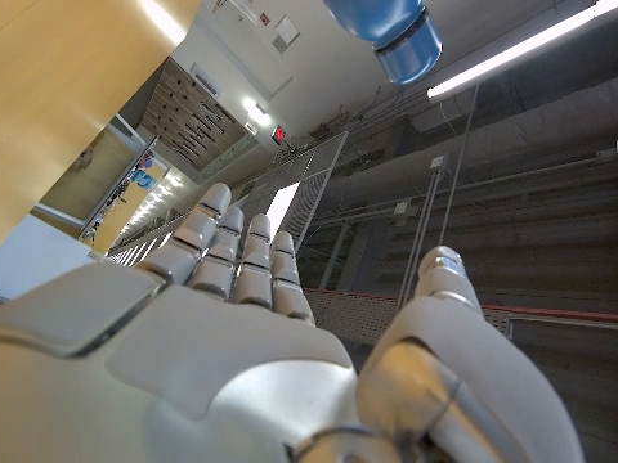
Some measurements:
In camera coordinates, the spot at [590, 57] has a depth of 302cm.
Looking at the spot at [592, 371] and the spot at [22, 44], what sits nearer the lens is the spot at [22, 44].
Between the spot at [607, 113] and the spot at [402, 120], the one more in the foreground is the spot at [607, 113].
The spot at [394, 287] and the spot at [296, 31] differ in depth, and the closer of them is the spot at [394, 287].
